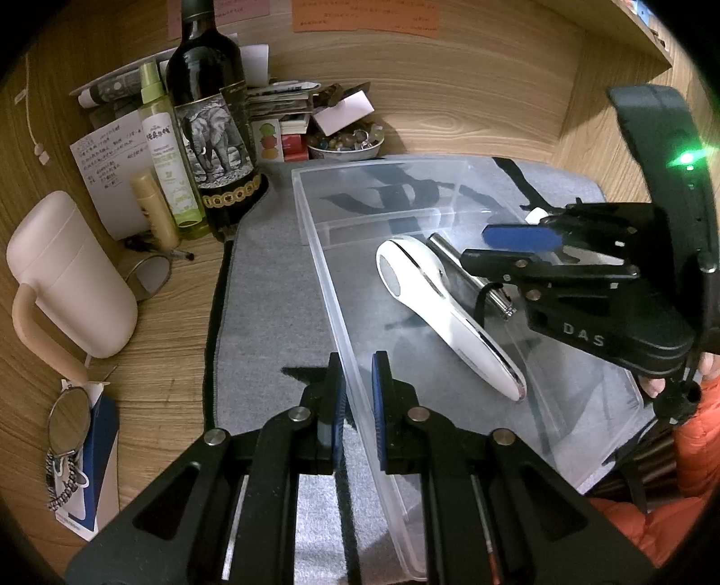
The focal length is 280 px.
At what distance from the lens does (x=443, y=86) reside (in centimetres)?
33.8

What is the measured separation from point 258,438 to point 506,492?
0.066 meters

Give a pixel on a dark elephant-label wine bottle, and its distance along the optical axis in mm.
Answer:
(212,135), 178 mm

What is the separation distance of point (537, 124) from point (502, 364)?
52.1 centimetres

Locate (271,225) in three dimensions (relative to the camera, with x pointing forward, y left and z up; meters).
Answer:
(0.258, 0.088, 0.065)

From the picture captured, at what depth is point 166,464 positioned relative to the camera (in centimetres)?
13.6

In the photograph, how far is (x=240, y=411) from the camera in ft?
0.533

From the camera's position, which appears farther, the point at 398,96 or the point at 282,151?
the point at 398,96

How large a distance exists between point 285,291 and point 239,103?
16.9cm

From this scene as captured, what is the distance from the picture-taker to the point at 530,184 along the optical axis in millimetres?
361

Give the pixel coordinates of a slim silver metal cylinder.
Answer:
(468, 275)

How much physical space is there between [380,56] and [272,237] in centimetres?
30.9

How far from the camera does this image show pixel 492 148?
0.435 metres

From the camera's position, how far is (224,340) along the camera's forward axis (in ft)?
0.637

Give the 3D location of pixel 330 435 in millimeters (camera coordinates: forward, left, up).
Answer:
(70, 9, -41)

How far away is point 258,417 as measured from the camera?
0.160 m

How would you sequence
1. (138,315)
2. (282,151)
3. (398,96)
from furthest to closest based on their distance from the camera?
1. (398,96)
2. (282,151)
3. (138,315)

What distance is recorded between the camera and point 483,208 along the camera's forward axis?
0.726 feet

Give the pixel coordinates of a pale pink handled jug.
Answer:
(66,275)

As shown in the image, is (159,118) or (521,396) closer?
(521,396)
